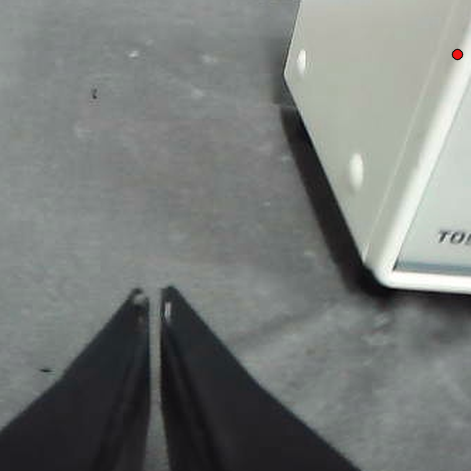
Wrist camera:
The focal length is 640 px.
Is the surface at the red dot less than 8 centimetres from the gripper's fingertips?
No

